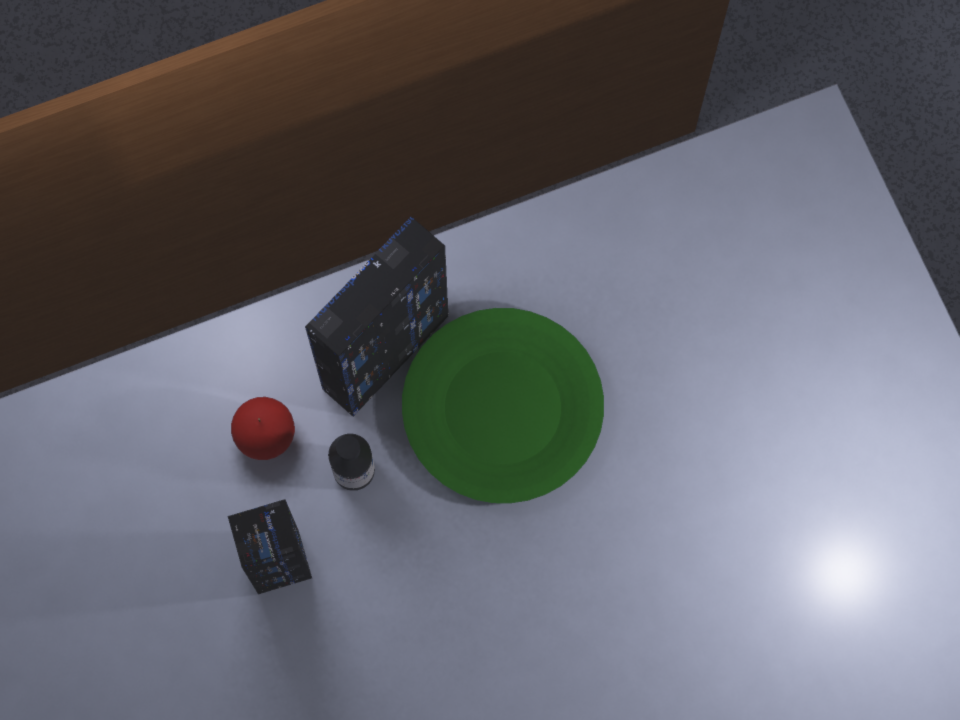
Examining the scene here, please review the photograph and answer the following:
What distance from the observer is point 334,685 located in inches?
103.49

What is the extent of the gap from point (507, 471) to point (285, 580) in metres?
0.325

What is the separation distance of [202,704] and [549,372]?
630mm

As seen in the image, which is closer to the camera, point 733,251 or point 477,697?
point 477,697

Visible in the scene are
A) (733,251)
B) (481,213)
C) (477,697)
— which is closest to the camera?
(477,697)

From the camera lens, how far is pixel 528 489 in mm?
2683

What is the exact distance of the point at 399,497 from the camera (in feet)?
8.850

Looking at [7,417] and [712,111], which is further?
[712,111]

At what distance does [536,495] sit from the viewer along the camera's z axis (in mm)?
2677

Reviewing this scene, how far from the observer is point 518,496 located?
105.44 inches

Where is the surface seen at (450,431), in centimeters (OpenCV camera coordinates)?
(-3.9, 9.5, 271.8)

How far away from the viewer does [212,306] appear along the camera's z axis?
3640 mm

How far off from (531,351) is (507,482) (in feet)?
0.605

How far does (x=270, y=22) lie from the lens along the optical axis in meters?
2.748

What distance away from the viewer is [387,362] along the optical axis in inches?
105.08

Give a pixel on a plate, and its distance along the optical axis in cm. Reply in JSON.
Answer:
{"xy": [503, 405], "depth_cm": 272.8}

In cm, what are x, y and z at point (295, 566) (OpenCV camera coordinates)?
(-23.1, 25.9, 256.3)

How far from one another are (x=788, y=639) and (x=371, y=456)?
58.9cm
